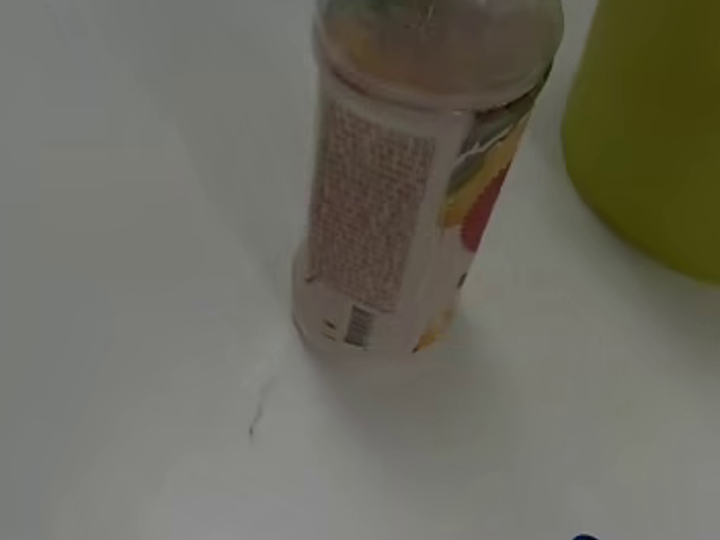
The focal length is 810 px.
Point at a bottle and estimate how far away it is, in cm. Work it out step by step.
Pixel: (431, 70)
Opposite edges: (313, 32), (557, 53)
Size in pixels = √((557 − 313)² + (53 − 32)²) = 245 px
Actual size ≈ 6.3 cm
Distance from the camera = focal length × actual size ÷ size in pixels = 810 × 6.3 ÷ 245 = 20.8 cm
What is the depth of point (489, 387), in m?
0.324
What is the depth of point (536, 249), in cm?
36.2
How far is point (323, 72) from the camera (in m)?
0.219
